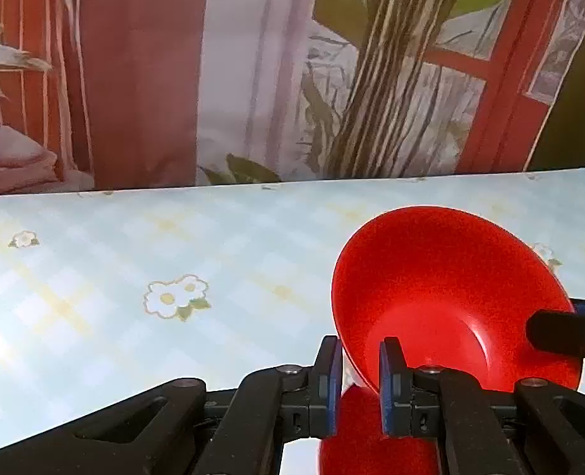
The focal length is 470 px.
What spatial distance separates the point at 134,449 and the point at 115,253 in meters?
0.30

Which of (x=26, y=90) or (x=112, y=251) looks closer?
(x=112, y=251)

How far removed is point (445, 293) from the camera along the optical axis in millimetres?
224

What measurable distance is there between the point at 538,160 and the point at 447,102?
186 millimetres

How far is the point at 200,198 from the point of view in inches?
16.21

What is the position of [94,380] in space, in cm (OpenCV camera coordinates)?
(-12.6, 8.8, 26.8)

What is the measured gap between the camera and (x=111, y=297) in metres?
0.32

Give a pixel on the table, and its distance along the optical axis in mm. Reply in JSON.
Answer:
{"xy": [52, 289], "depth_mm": 313}

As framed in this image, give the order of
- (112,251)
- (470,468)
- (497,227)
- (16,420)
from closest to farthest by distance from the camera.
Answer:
1. (470,468)
2. (497,227)
3. (16,420)
4. (112,251)

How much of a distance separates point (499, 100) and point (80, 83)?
435 mm

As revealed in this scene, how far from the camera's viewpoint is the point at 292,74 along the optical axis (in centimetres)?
42.7

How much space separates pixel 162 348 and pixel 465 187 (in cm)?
34.4

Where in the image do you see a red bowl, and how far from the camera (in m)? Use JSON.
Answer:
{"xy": [428, 295], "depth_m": 0.224}

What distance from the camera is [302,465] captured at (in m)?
0.25

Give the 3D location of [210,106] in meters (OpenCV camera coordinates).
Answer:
(-0.082, -0.125, 0.440)

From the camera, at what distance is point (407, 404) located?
99 mm

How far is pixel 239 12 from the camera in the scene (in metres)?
0.38

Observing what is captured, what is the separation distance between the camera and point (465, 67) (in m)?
0.44

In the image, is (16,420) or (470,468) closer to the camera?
(470,468)
